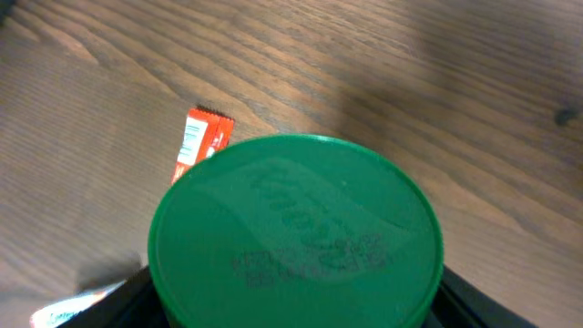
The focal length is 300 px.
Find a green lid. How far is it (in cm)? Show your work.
Pixel: (294, 242)
Endpoints: (150, 231), (439, 231)
Apparent size = 439 - 150 = 289 px
Actual size ~ 7.2 cm
Distance from the camera = focal length * actual size / apparent size = 300 * 7.2 / 289 = 7.5 cm
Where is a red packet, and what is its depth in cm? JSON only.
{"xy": [209, 127], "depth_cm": 21.7}
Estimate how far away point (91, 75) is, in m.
0.240
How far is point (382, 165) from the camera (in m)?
0.086
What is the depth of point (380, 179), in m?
0.083
